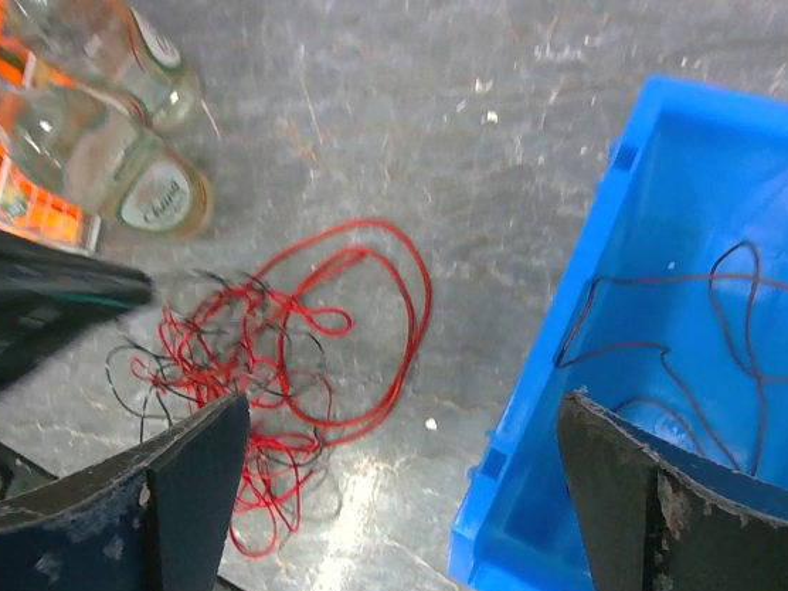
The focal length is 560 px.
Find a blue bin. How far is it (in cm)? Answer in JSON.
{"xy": [715, 170], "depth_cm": 24.2}
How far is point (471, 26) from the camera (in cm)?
37.5
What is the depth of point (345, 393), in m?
0.363
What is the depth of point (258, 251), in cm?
39.9
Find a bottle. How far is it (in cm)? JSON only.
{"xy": [75, 145], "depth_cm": 30.9}
